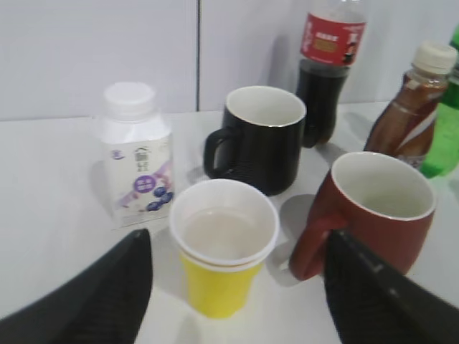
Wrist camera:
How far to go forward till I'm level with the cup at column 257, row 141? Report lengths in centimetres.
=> 21 cm or so.
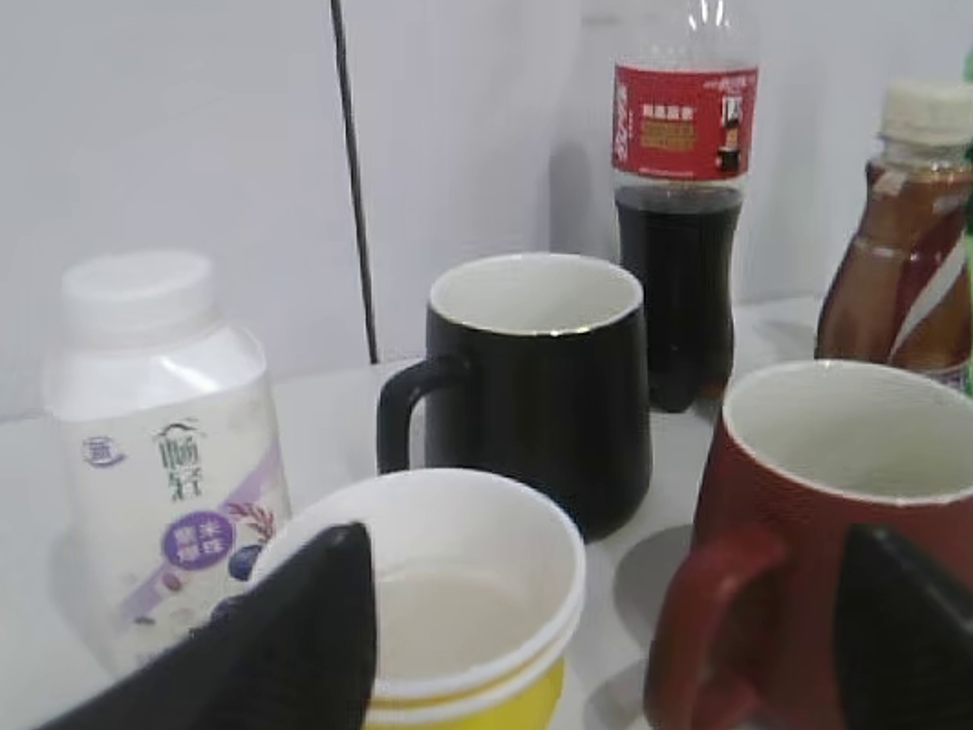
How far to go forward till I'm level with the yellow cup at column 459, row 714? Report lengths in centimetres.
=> 3 cm or so.
